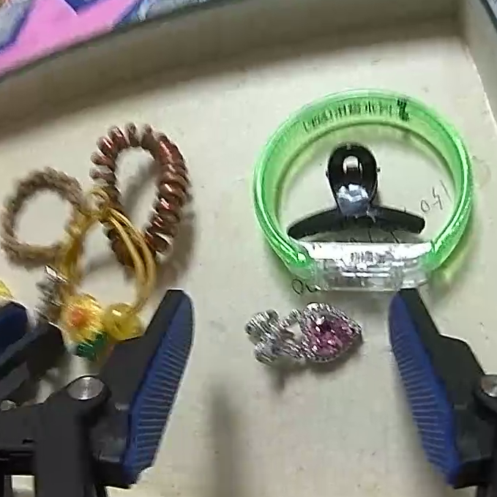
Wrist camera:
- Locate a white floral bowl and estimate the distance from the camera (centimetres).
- Not in this picture.
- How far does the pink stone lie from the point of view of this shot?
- Approximately 13.1 cm.
